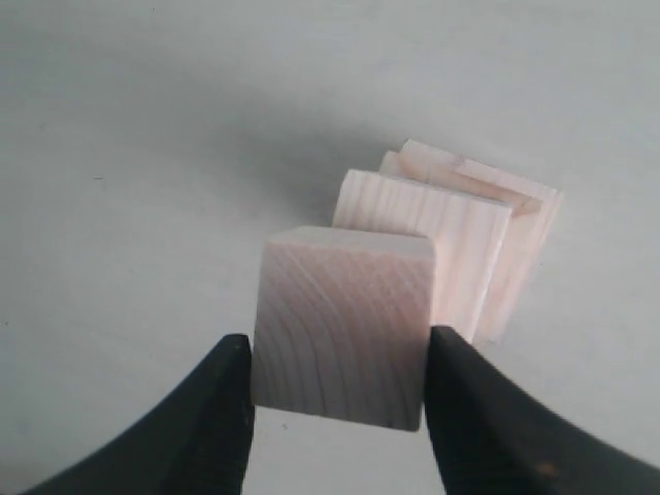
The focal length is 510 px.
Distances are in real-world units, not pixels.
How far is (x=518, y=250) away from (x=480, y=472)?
0.397 ft

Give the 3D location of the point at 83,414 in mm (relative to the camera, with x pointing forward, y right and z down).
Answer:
(435, -208, 158)

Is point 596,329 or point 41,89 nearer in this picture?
point 596,329

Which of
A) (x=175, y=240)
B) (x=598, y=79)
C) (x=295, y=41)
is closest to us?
(x=598, y=79)

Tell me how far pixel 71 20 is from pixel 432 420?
0.441 metres

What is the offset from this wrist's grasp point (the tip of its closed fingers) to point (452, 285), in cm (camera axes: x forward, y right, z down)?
(2.7, 3.4, -1.7)

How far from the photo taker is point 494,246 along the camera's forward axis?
0.472 ft

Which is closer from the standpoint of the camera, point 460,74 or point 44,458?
point 460,74

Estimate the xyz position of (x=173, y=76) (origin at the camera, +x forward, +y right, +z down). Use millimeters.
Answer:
(392, -118, -116)

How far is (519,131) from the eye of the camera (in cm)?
31.4

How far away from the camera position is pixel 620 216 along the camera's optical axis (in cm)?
29.9

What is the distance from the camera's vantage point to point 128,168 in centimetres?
40.9

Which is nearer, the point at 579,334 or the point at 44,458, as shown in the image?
the point at 579,334

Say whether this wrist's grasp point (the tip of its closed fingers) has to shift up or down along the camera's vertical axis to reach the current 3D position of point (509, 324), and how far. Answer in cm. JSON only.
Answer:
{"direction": "down", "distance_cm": 2.6}

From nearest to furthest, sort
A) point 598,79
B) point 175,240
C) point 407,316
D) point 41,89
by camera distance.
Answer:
point 407,316 < point 598,79 < point 175,240 < point 41,89

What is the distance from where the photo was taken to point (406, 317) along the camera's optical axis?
0.367 feet

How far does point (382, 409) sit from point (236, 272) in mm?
281

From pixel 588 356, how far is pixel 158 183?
0.324 meters

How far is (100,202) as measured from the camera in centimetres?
42.0

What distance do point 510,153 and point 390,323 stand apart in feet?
0.776

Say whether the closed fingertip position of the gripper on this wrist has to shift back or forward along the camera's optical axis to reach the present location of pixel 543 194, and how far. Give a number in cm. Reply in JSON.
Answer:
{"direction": "forward", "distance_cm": 11.9}

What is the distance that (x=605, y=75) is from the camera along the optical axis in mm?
298

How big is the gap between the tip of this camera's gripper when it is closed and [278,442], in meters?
0.287

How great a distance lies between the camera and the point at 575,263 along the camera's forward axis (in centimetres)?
30.7

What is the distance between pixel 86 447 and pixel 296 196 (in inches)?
11.26

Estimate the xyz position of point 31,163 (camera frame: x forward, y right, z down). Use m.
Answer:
(0.442, -0.255, -0.056)

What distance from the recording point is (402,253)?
0.114 m
